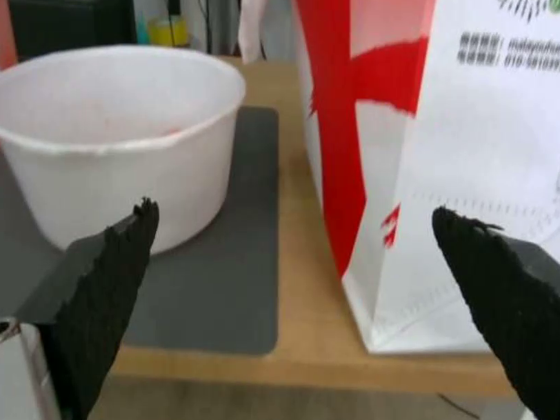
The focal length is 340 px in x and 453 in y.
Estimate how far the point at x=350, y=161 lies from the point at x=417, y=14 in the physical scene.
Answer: 0.084 m
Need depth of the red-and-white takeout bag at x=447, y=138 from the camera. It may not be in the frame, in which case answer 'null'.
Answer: 0.188 m
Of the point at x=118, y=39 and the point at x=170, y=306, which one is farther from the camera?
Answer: The point at x=118, y=39
